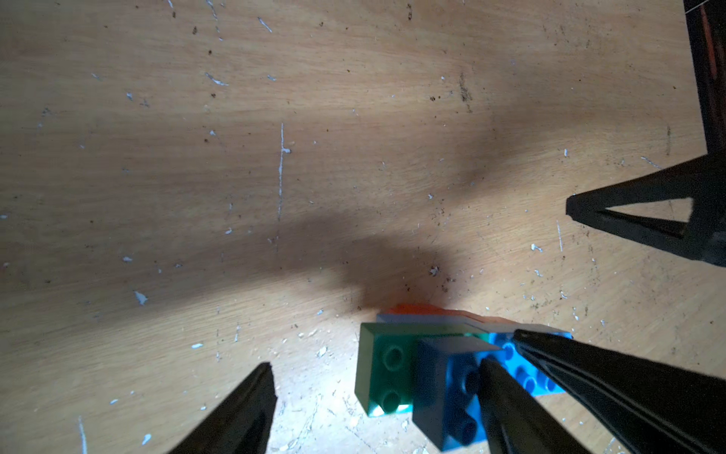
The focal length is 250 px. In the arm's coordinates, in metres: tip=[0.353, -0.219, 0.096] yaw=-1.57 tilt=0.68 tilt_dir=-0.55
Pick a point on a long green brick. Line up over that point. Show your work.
Long green brick: pixel (388, 373)
Going straight down, the gripper lands at: (370, 373)
Gap right in the image ≈ 0.007 m
Gap up in the image ≈ -0.001 m
Image right, in the arm's axes = (cos(yaw), sin(yaw)) = (cos(-1.57), sin(-1.57)) = (0.001, -1.000)
Image up, in the arm's axes = (-sin(yaw), cos(yaw)) = (1.000, 0.001)
Move = gap right · image right + gap up · image up = 0.007 · (0.001, -1.000) + (-0.001) · (1.000, 0.001) = (-0.001, -0.007) m
Target = tip + move = (0.353, -0.219) + (-0.001, -0.007) = (0.352, -0.226) m
Length of the move = √((-0.001)² + (-0.007)²) = 0.007 m
Lined up before moving (within 0.02 m)? 0.007 < 0.02, so yes
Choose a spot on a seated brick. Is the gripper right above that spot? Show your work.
Seated brick: pixel (443, 393)
Going straight down, the gripper lands at: (370, 373)
Gap right in the image ≈ 0.019 m
Gap up in the image ≈ -0.003 m
Image right, in the arm's axes = (cos(yaw), sin(yaw)) = (cos(-1.57), sin(-1.57)) = (0.001, -1.000)
Image up, in the arm's axes = (-sin(yaw), cos(yaw)) = (1.000, 0.001)
Move = gap right · image right + gap up · image up = 0.019 · (0.001, -1.000) + (-0.003) · (1.000, 0.001) = (-0.003, -0.019) m
Target = tip + move = (0.353, -0.219) + (-0.003, -0.019) = (0.350, -0.238) m
Length of the move = √((-0.003)² + (-0.019)²) = 0.019 m
Lined up (within 0.02 m)? 0.019 < 0.02, so yes
